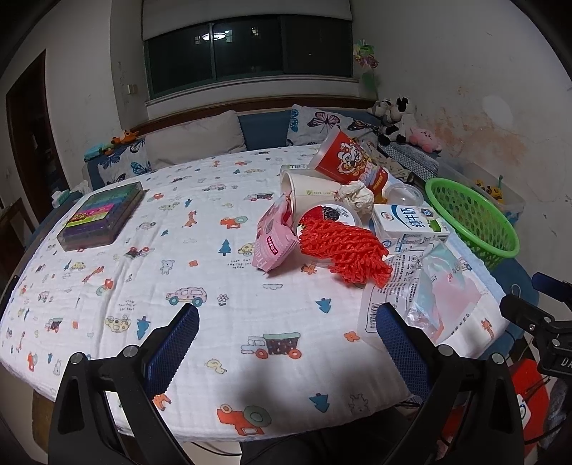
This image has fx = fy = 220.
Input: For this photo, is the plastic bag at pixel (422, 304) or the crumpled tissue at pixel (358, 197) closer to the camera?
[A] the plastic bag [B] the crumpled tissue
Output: [A] the plastic bag
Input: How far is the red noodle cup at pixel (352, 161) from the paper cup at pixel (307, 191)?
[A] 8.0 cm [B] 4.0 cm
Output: [A] 8.0 cm
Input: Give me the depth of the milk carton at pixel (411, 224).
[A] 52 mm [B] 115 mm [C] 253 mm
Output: [C] 253 mm
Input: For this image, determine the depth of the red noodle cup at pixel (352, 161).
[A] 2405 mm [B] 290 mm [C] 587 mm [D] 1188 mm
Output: [B] 290 mm
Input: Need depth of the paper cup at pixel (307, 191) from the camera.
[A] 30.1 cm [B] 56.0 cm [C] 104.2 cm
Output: [A] 30.1 cm
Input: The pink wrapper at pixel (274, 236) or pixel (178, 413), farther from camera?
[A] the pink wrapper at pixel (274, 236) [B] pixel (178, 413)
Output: [A] the pink wrapper at pixel (274, 236)
